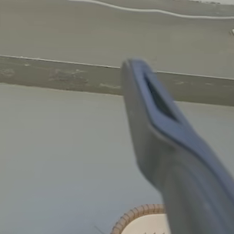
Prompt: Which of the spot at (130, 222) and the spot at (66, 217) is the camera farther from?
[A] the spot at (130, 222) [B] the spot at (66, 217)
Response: B

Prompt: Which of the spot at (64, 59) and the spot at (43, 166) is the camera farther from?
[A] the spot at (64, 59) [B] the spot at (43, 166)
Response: A

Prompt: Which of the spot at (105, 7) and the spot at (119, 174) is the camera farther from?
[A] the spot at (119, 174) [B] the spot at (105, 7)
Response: B

